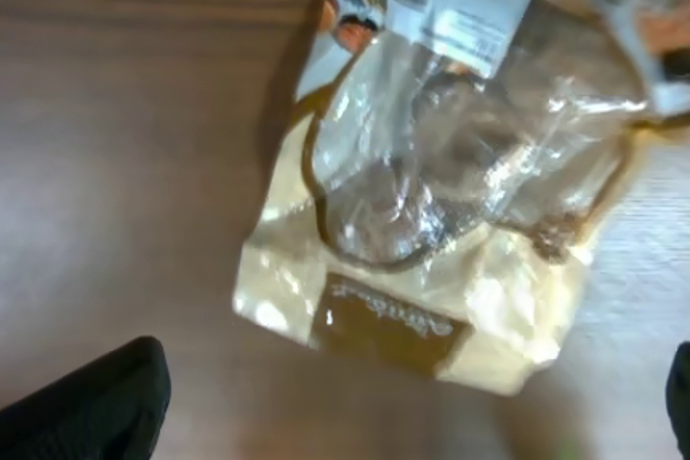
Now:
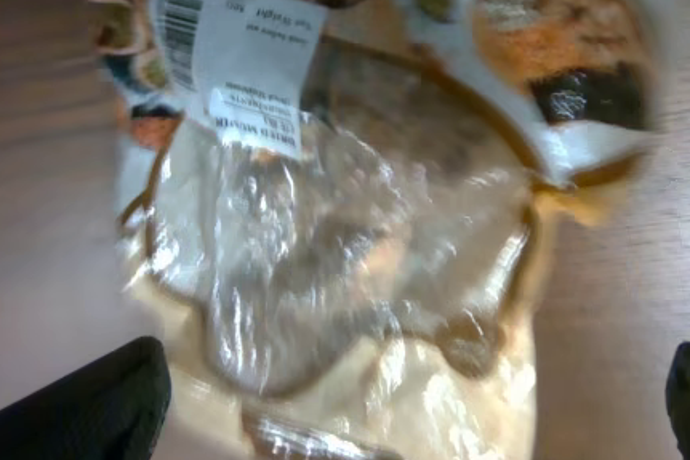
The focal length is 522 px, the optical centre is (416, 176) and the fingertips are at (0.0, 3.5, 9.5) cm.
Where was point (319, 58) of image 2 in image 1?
[530, 8]
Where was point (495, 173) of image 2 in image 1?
[621, 108]
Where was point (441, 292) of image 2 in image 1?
[550, 193]
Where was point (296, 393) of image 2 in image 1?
[407, 266]
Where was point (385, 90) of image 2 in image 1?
[569, 38]
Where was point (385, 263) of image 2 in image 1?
[519, 165]
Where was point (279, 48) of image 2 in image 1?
out of view
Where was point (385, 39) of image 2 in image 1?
[571, 5]
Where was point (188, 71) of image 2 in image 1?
out of view
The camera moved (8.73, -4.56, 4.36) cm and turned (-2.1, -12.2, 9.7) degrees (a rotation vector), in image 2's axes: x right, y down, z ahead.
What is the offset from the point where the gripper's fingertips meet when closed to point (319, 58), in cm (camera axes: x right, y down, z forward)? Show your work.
In image 1: (530, 8)
Lens distortion: small
Corrected for the turn = (530, 8) rotated by (2.1, 12.2, -9.7) degrees = (621, -54)
Shift in x = 621 - 319 = 302 px
Pixels from centre = 621 - 416 = 205 px
Depth = (focal length × move right - pixels from centre × move ahead) / shift = (522 × 8.73 - 205 × 4.36) / 302 = (4557.06 - 893.8) / 302 = 3663.26 / 302 = 12.1 cm
Right of the camera = (x - centre x) × depth / focal length = (319 - 416) × 12.1 / 522 = -2.2 cm
Down from the camera = (y - centre y) × depth / focal length = (58 - 176) × 12.1 / 522 = -2.7 cm
Offset = (right, down, depth) - fingertips = (-2.2, -2.7, 12.1) - (0.0, 3.5, 9.5) = (-2.2, -6.2, 2.6) cm
Is that point where the fingertips would close? no
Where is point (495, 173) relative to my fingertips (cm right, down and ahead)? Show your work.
In image 1: (621, 108)
Lens distortion: small
Corrected for the turn = (621, 108) rotated by (2.1, 12.2, -9.7) degrees = (746, 31)
Shift in x = 746 - 495 = 251 px
Pixels from centre = 746 - 416 = 330 px
Depth = (focal length × move right - pixels from centre × move ahead) / shift = (522 × 8.73 - 330 × 4.36) / 251 = (4557.06 - 1438.8) / 251 = 3118.26 / 251 = 12.4 cm
Right of the camera = (x - centre x) × depth / focal length = (495 - 416) × 12.4 / 522 = 1.9 cm
Down from the camera = (y - centre y) × depth / focal length = (173 - 176) × 12.4 / 522 = -0.1 cm
Offset = (right, down, depth) - fingertips = (1.9, -0.1, 12.4) - (0.0, 3.5, 9.5) = (1.9, -3.6, 2.9) cm
Is that point where the fingertips would close? no
